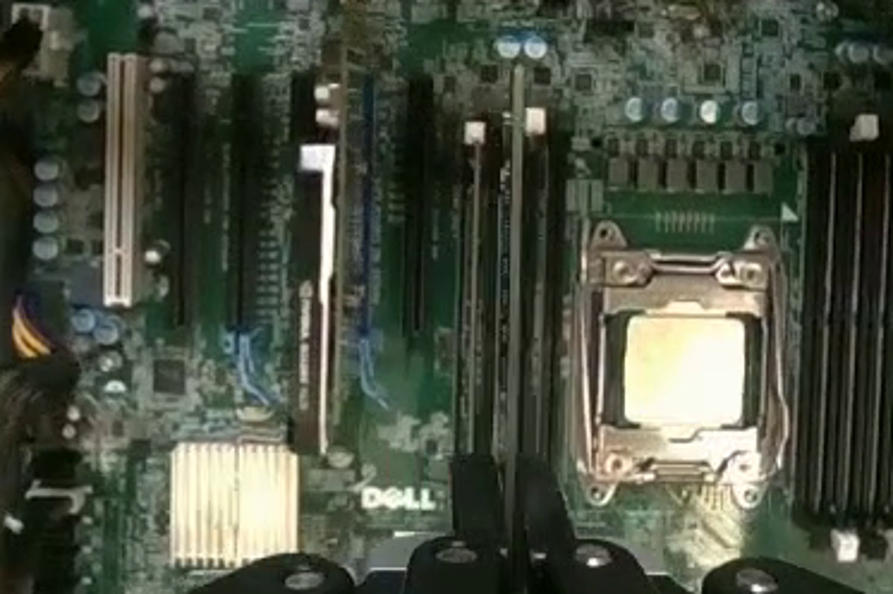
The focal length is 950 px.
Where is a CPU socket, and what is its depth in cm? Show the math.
Location: (681, 329)
Opposite edges: (679, 479), (683, 251)
Apparent span = sqrt((683 - 679)^2 + (479 - 251)^2) = 228 px
Physical span: about 8.2 cm
Depth = focal length * physical span / apparent span = 950 * 8.2 / 228 = 34.2 cm
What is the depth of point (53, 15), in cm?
31.4
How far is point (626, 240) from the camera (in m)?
0.337
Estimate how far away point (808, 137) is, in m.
0.335
